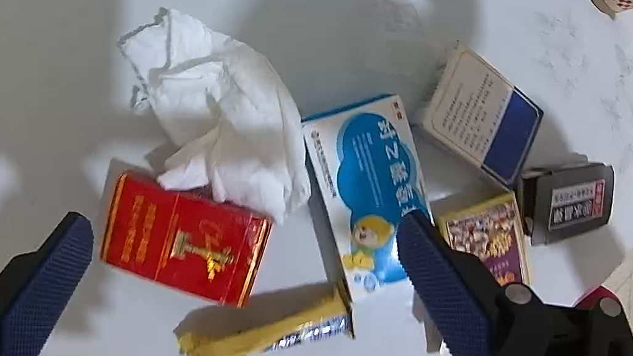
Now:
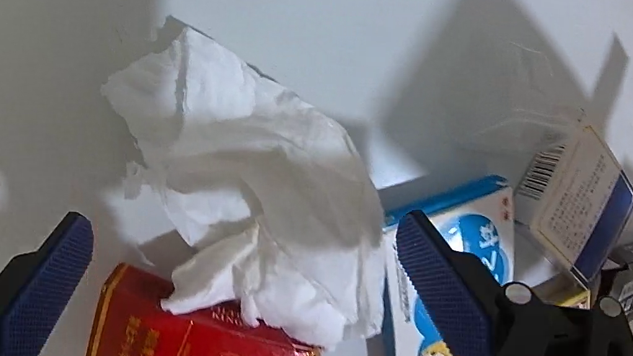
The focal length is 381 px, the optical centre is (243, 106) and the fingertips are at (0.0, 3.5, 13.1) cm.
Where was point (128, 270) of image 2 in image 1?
[135, 170]
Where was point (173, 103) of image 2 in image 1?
[164, 51]
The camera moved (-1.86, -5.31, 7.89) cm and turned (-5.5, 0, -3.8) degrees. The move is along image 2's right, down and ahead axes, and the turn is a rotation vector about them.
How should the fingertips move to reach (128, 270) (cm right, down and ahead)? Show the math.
Same point in image 1: (135, 170)
Lens distortion: too large to triangulate
Depth by eye ≈ 13.7 cm
Right of the camera ≈ -4.6 cm
Down from the camera ≈ 6.5 cm
Offset = (right, down, depth) − fingertips = (-4.6, 6.5, 13.7) − (0.0, 3.5, 13.1) = (-4.6, 3.0, 0.6) cm
If I closed now, would that point be between the fingertips? no
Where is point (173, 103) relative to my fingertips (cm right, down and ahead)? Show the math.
Same point in image 1: (164, 51)
Lens distortion: small
Corrected for the turn = (164, 51) rotated by (5.5, 0, 3.8) degrees = (168, 8)
Disparity in y = 8 − 103 = -95 px
Pixels from centre = 8 − 106 = -98 px
Depth = (focal length × move down − pixels from centre × move ahead) / disparity = (381 × (-5.31) − (-98) × 7.89) / (-95) = (-2023.11 − (-773.22)) / (-95) = -1249.89 / (-95) = 13.2 cm
Right of the camera = (x − centre x) × depth / focal length = (173 − 243) × 13.2 / 381 = -2.4 cm
Down from the camera = (y − centre y) × depth / focal length = (103 − 106) × 13.2 / 381 = -0.1 cm
Offset = (right, down, depth) − fingertips = (-2.4, -0.1, 13.2) − (0.0, 3.5, 13.1) = (-2.4, -3.6, 0.1) cm
If I closed now, would that point be between the fingertips? no
